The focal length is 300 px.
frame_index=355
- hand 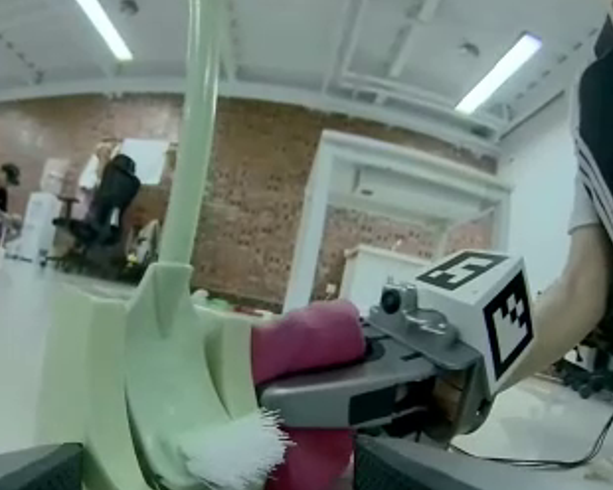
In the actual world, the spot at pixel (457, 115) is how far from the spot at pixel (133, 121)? I get 4.03 m.
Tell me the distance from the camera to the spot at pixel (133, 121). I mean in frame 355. 3.35 m from the camera.
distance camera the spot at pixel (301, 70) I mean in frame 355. Maybe 3.60 m.
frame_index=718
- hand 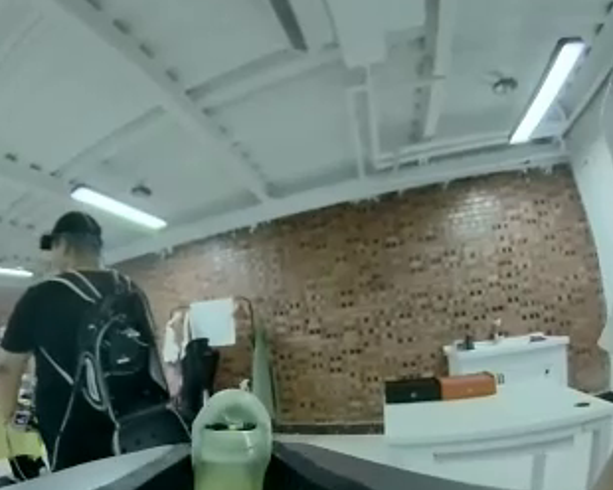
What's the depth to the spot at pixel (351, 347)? 3.09 m or so.
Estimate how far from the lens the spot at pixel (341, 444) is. Approximately 2.61 m.
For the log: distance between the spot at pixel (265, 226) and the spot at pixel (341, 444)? My estimate is 2.55 m.
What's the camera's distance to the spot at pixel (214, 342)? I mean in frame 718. Somewhere near 2.95 m.
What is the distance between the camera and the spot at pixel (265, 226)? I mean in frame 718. Depth: 3.65 m.
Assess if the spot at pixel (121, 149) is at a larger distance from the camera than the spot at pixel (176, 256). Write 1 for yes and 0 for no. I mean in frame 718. 0
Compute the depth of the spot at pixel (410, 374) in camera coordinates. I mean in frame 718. Close to 2.90 m.
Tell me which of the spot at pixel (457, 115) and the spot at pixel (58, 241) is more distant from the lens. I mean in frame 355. The spot at pixel (457, 115).
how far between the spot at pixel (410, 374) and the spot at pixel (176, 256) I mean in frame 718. 3.20 m or so.
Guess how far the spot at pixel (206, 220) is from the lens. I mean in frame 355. The depth is 3.25 m.
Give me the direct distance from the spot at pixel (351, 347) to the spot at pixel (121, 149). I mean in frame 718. I'd say 3.02 m.
